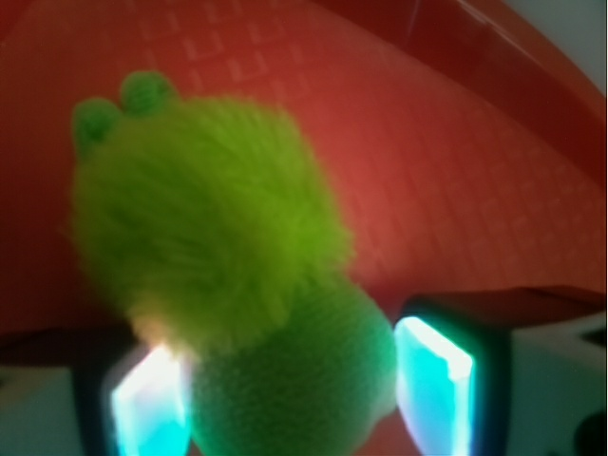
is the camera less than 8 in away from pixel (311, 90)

yes

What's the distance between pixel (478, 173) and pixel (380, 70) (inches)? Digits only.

1.5

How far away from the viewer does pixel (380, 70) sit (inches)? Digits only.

3.2

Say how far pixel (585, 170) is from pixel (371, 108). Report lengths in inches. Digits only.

3.0

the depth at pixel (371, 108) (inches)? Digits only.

3.2

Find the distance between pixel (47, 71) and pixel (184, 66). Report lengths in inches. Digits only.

1.3

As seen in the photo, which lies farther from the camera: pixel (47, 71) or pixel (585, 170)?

pixel (585, 170)

